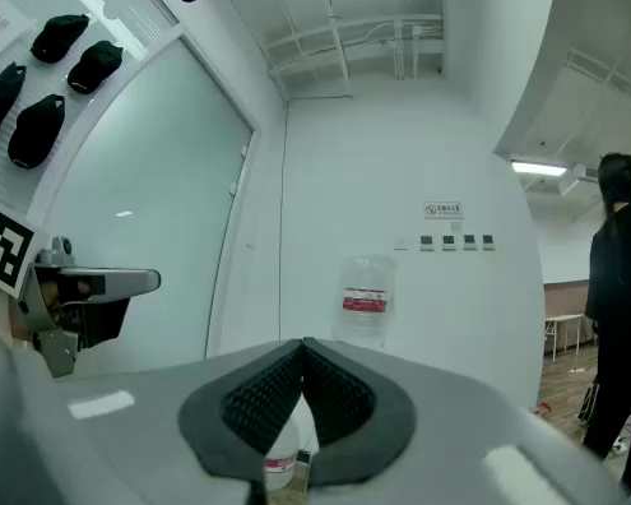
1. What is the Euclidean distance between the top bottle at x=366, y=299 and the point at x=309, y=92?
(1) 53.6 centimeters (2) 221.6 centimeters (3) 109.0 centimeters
2
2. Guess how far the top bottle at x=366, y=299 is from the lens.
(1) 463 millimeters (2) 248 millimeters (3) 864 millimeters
3
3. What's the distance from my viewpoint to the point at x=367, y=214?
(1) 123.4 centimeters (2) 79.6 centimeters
1
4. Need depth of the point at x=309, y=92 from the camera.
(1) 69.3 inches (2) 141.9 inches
1
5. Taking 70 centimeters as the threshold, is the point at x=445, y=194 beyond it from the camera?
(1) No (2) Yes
2
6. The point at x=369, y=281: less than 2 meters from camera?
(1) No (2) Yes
2
